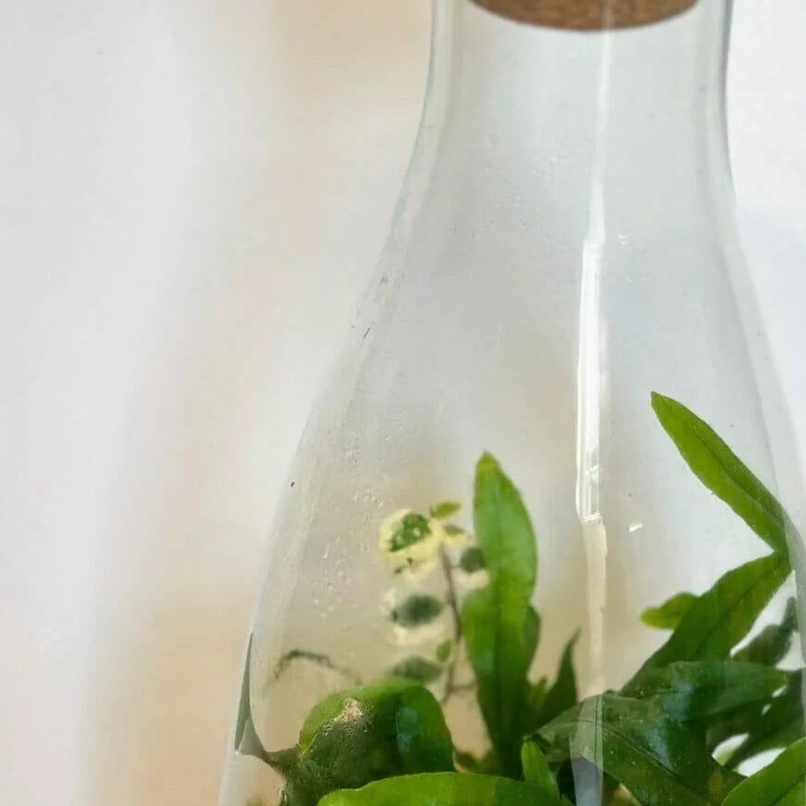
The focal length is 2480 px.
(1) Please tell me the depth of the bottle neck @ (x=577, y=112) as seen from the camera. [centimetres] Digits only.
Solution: 47.2
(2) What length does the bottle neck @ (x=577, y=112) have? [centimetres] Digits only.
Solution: 5.7
